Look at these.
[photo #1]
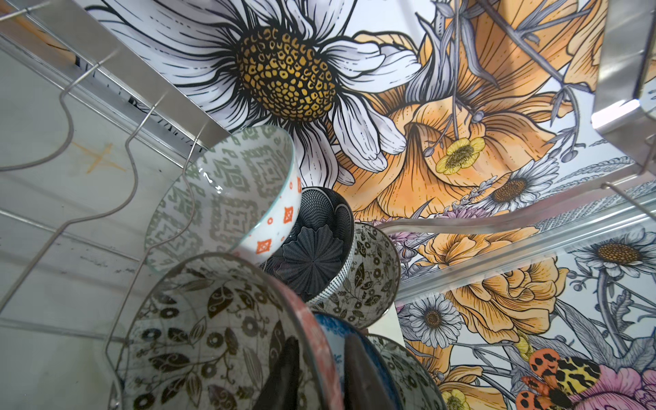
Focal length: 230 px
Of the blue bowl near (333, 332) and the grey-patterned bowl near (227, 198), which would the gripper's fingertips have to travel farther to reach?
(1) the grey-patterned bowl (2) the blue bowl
(1) the grey-patterned bowl
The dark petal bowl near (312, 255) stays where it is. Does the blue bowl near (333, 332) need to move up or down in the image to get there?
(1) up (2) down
(1) up
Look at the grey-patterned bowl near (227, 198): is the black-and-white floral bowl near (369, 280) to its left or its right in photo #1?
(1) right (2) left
(1) right
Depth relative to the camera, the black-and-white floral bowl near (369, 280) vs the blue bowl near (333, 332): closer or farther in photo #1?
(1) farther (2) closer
(1) farther
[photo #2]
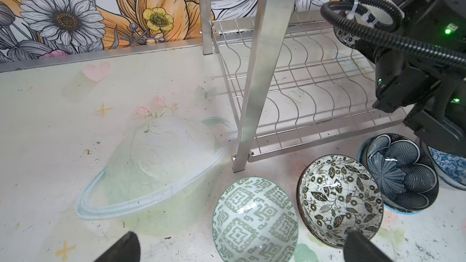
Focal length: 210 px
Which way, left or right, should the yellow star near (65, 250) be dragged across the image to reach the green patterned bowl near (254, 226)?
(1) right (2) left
(1) right
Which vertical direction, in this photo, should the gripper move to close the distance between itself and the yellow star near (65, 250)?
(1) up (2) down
(2) down
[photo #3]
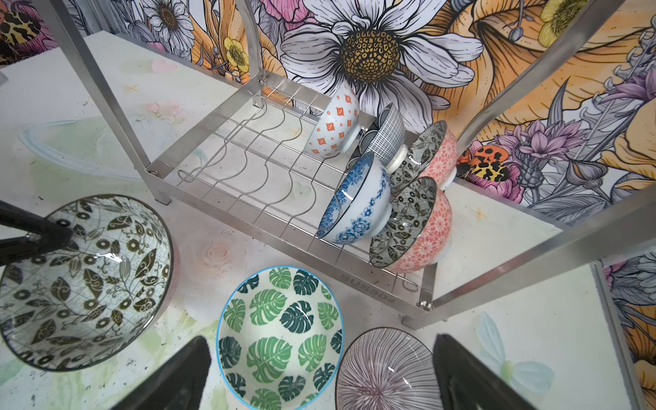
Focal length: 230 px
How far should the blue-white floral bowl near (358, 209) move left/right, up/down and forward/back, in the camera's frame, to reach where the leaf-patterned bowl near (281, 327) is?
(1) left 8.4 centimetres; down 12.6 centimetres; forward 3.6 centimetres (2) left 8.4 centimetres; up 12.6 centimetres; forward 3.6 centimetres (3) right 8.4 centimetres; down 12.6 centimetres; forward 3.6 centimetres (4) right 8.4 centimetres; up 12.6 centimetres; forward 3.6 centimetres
(1) left 8.4 centimetres; down 12.6 centimetres; forward 3.6 centimetres
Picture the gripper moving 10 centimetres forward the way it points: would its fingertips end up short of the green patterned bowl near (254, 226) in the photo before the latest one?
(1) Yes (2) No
(1) Yes
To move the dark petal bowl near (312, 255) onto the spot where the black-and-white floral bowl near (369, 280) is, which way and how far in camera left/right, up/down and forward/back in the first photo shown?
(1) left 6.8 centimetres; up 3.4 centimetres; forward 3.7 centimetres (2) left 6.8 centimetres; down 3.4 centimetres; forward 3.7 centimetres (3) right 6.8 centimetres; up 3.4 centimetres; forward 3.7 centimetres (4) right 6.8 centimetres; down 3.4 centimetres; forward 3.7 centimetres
(4) right 6.8 centimetres; down 3.4 centimetres; forward 3.7 centimetres
